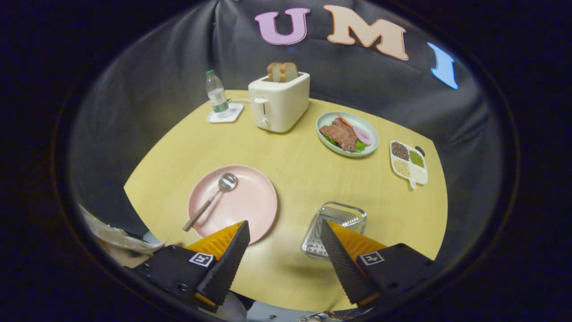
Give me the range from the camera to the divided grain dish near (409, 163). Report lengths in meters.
0.345 m
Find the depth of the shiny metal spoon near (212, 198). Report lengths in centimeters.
28.6 cm
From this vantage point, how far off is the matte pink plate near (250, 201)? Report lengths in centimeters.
30.7 cm
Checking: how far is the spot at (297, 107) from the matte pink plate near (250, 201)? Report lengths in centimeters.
33.8 cm
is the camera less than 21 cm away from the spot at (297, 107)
No
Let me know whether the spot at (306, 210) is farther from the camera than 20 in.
No
